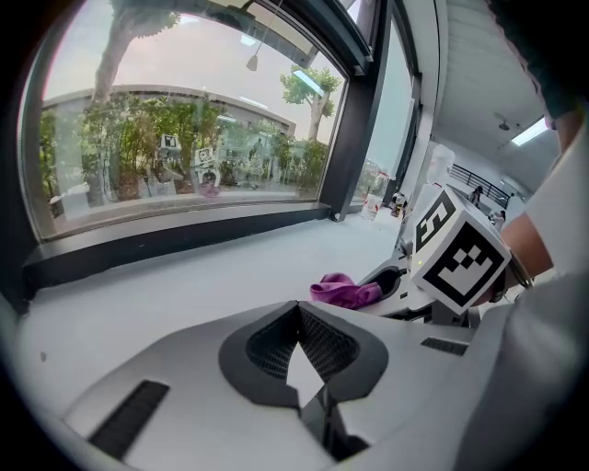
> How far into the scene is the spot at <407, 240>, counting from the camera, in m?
~0.131 metres.
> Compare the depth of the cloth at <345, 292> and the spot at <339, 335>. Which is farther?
The cloth at <345, 292>.
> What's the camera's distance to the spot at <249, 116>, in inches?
~10.6 inches.
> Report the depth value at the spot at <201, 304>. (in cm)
~15.6 centimetres.
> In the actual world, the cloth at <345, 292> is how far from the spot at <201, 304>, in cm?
~19.1 centimetres.
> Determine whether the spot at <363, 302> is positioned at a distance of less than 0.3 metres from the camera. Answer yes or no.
Yes.
